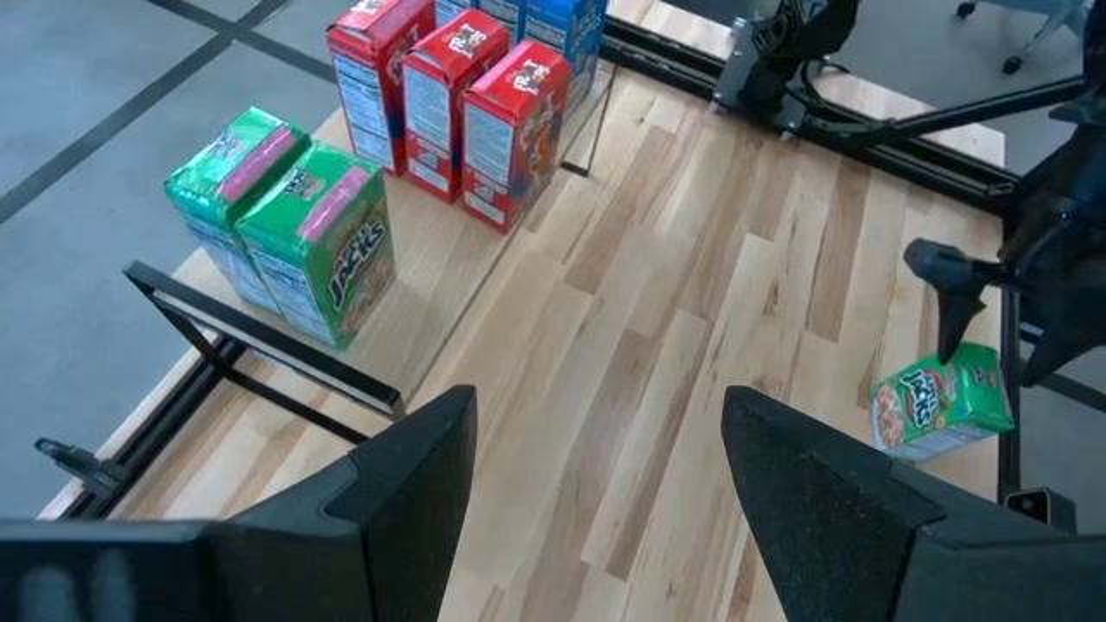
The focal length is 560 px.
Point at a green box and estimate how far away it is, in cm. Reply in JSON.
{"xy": [939, 403], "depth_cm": 48.9}
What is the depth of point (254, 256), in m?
0.31
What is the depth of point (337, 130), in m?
0.48
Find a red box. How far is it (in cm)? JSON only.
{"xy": [462, 49], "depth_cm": 36.3}
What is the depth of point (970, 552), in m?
0.05
